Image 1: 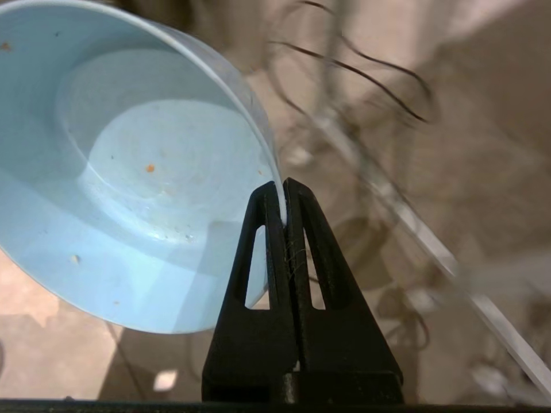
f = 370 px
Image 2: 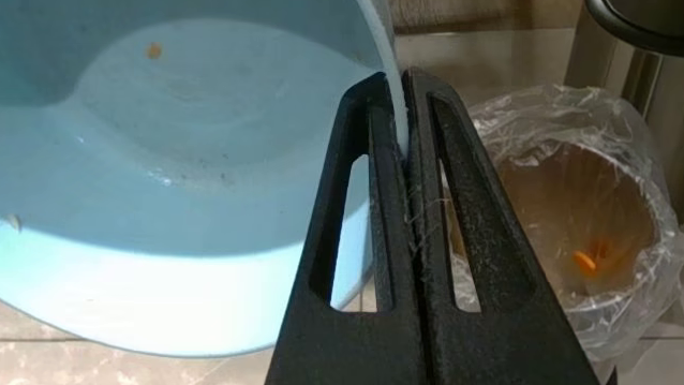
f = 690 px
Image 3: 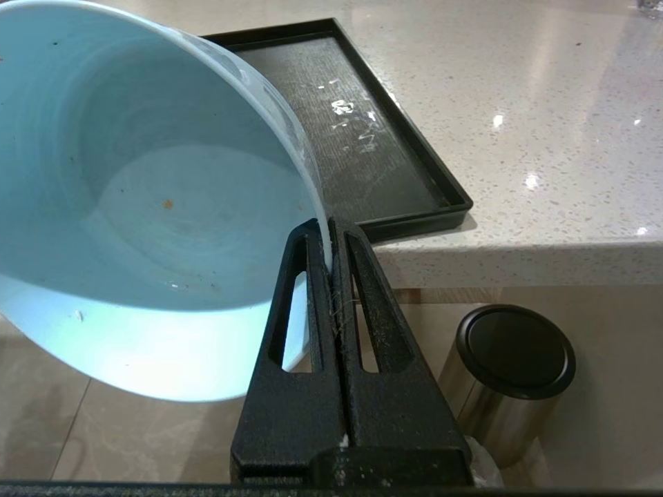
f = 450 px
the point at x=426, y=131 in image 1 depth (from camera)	78.3 cm
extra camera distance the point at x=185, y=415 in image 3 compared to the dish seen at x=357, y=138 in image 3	70.7 cm
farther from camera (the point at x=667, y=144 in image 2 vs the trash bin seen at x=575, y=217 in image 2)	The point at x=667, y=144 in image 2
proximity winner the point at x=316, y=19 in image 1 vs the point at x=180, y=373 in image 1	The point at x=180, y=373 in image 1
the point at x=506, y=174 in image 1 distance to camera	75.8 cm
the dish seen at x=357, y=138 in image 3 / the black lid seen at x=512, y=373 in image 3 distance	63.2 cm
